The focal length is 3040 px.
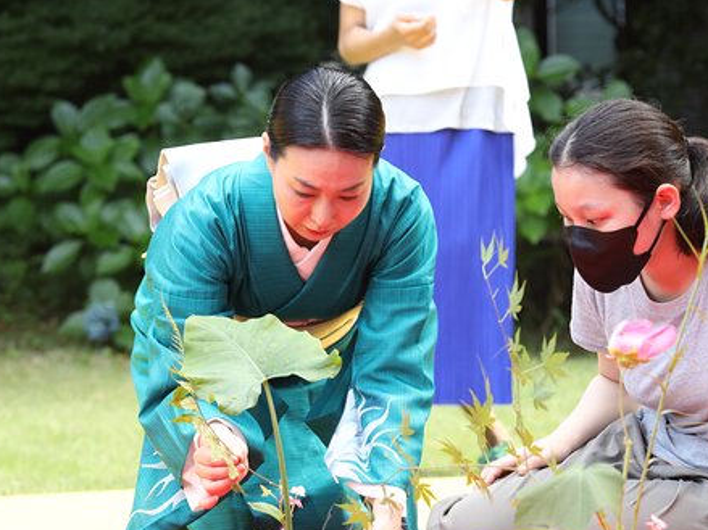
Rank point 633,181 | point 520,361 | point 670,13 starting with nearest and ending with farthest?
point 520,361
point 633,181
point 670,13

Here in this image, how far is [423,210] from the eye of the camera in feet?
16.6

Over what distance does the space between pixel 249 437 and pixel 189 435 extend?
94mm

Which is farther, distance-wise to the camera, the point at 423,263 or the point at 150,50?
the point at 150,50

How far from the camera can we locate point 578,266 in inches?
173

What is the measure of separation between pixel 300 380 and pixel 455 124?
2.15 m

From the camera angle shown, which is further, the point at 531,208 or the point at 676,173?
the point at 531,208

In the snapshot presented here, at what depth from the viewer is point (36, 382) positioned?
11.4 metres

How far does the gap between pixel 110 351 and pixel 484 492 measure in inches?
379

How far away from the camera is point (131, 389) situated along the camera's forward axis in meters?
11.1

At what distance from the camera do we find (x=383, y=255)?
5.03m

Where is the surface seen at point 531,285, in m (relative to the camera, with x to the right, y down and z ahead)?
(0.86, 0.10, 14.79)

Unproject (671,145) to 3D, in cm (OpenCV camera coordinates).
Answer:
(45, -17, 429)

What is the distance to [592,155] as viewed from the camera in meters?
4.21

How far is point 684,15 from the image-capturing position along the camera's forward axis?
16.7 meters

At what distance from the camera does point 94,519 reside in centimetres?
610

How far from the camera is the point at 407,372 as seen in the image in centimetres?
504

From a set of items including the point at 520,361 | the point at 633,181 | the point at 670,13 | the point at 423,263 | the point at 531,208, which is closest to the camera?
the point at 520,361

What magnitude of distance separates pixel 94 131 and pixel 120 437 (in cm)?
473

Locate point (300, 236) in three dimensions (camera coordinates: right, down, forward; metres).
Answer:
(-0.09, -0.05, 4.87)

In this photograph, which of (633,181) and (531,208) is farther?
(531,208)

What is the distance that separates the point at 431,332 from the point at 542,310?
380 inches

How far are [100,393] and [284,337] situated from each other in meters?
6.89
